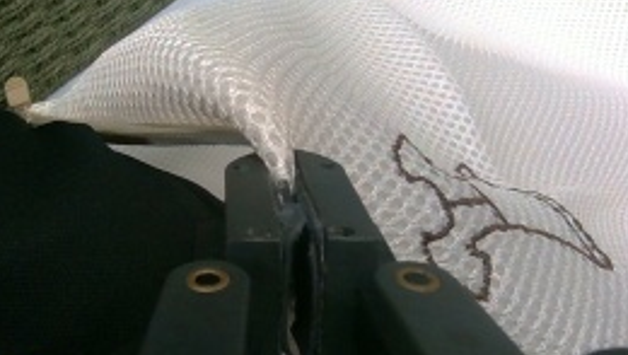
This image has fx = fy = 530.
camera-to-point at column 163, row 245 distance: 123mm
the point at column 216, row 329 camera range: 62mm
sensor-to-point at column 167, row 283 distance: 70mm
